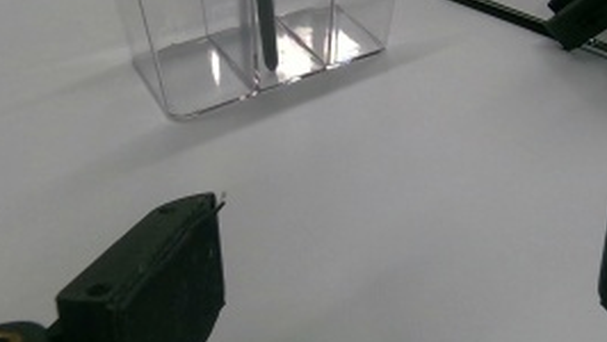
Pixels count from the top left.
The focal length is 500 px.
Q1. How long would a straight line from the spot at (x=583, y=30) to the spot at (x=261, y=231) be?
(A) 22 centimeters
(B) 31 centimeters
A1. (A)

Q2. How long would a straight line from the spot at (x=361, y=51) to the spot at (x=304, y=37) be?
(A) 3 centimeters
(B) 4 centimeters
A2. (B)

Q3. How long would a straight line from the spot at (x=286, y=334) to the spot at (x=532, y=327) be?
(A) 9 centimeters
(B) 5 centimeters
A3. (A)

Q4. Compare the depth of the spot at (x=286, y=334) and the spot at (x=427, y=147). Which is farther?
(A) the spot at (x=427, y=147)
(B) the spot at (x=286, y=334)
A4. (A)

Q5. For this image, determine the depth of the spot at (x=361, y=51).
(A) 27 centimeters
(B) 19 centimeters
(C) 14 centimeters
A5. (A)

